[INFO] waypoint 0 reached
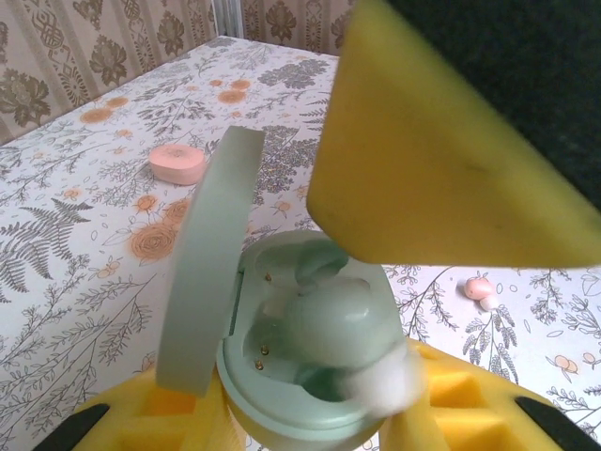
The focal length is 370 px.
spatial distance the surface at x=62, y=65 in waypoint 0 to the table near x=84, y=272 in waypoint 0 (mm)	365
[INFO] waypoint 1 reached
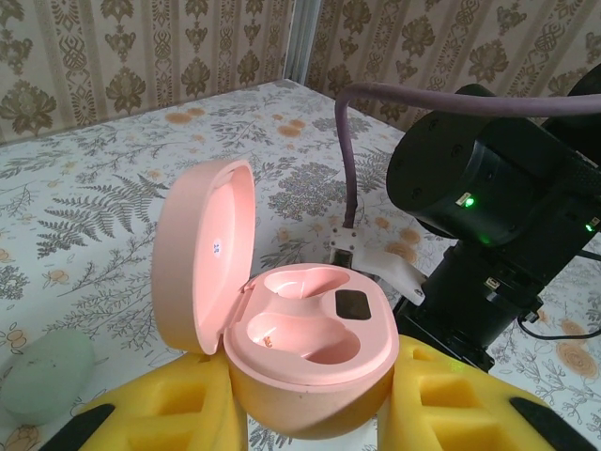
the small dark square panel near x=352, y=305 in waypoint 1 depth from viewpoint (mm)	92
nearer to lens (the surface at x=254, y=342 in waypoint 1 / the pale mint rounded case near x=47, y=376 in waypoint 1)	surface at x=254, y=342 in waypoint 1
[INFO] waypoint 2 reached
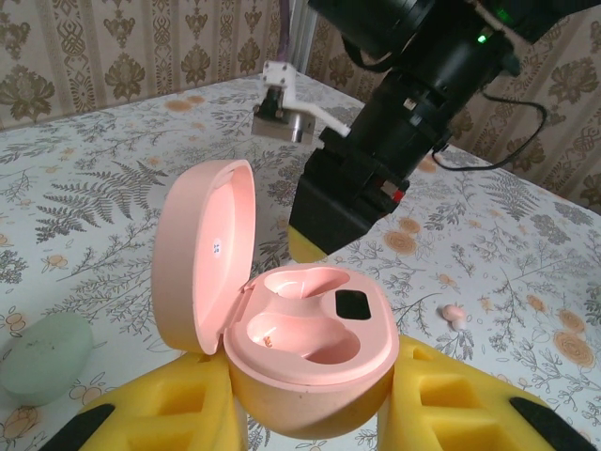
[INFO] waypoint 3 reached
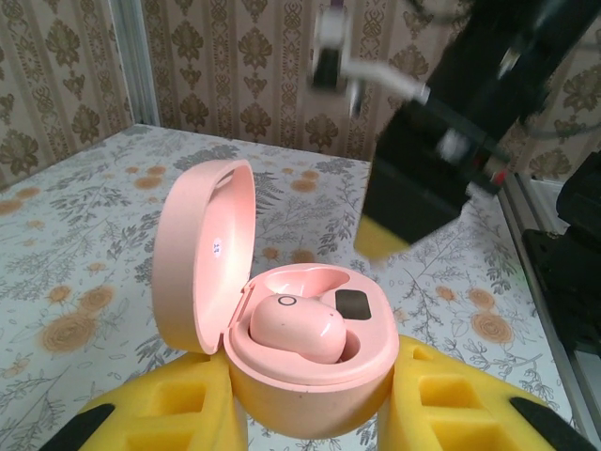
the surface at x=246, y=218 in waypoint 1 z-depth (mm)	112
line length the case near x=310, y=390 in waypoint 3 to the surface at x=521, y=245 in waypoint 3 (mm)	504
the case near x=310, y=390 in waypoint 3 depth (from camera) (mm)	66
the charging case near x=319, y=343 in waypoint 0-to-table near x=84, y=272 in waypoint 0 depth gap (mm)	224
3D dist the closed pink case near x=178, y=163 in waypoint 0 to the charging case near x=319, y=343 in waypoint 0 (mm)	329
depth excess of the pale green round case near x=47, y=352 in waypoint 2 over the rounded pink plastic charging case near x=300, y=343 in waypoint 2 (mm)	149
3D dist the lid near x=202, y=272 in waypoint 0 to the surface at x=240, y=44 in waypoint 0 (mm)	718
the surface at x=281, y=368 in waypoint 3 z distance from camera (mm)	69
